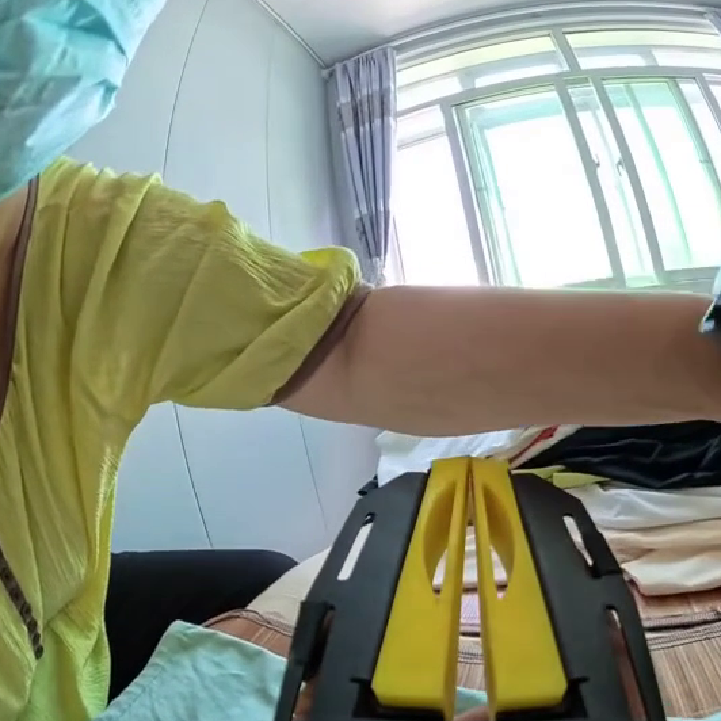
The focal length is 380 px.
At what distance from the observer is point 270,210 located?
1.717 metres

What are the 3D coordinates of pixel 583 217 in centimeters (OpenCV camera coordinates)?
(103.2, -78.9, 166.1)

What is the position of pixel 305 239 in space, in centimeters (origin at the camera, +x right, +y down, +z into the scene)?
(-28.4, -59.5, 190.1)

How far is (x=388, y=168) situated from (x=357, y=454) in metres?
1.508

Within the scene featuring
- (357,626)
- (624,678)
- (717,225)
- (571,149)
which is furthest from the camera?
(571,149)

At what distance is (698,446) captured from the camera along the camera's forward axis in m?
0.323

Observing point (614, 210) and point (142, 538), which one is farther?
point (614, 210)

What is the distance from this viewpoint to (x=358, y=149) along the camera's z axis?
2083 mm

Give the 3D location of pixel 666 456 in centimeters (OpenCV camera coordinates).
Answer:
(36.9, 9.7, 34.7)

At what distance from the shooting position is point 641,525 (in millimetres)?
298

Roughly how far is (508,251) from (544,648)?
2.020 metres

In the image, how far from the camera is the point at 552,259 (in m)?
1.725

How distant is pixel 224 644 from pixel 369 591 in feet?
1.116

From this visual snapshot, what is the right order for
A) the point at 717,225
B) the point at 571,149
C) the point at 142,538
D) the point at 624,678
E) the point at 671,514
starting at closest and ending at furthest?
1. the point at 624,678
2. the point at 671,514
3. the point at 142,538
4. the point at 717,225
5. the point at 571,149

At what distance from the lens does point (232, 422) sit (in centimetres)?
120.8

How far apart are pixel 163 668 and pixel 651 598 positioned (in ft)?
1.568

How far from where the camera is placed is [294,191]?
1880 millimetres

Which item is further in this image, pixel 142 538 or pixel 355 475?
pixel 355 475

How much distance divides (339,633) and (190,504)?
1093mm

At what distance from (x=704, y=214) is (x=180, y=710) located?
2.409 metres

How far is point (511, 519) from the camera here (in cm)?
7.9

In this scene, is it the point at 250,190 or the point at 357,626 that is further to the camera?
the point at 250,190

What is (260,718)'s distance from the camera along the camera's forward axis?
0.200 m
